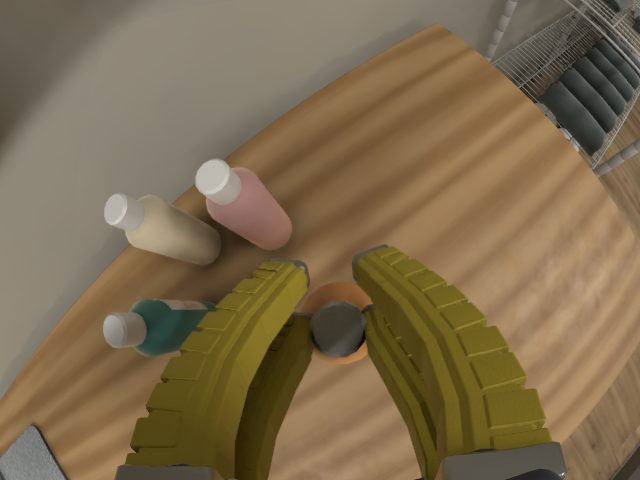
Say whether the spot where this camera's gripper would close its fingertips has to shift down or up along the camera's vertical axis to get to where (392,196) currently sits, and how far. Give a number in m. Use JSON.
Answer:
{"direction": "up", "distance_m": 0.079}

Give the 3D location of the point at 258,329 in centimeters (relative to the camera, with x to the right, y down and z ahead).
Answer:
(-2.0, 3.0, 9.9)

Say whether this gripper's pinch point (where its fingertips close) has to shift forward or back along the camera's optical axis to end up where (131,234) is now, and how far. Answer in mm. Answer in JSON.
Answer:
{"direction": "forward", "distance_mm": 91}

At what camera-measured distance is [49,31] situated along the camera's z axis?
135mm

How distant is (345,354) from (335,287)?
5.0cm

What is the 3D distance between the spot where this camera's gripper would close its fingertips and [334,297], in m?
0.03

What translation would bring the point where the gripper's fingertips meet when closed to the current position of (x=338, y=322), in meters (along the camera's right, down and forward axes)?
(0.001, 0.010, -0.006)

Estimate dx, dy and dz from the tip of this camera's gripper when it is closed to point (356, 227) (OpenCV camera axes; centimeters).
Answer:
(3.5, -4.2, 21.0)

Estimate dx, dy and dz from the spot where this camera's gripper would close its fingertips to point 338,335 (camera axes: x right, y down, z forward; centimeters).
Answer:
(0.1, 1.6, -0.8)

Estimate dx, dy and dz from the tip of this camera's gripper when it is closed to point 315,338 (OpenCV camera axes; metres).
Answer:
(-0.009, 0.017, -0.007)

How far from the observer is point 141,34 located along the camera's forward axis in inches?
7.90

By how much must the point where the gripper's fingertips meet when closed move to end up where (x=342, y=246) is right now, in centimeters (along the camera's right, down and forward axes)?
(1.9, -2.0, 20.8)

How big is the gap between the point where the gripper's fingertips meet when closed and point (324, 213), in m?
0.23

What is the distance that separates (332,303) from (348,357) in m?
0.05

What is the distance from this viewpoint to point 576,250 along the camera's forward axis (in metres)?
0.32

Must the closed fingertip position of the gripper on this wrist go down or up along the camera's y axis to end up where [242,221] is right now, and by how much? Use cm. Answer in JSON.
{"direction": "up", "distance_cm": 4.2}

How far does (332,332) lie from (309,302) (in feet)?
0.15

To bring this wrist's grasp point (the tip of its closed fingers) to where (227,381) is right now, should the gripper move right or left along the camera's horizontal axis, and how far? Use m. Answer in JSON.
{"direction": "left", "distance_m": 0.032}

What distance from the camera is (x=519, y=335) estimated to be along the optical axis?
0.31 meters

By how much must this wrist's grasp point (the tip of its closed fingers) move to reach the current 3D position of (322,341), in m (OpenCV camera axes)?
(-0.006, 0.019, -0.008)
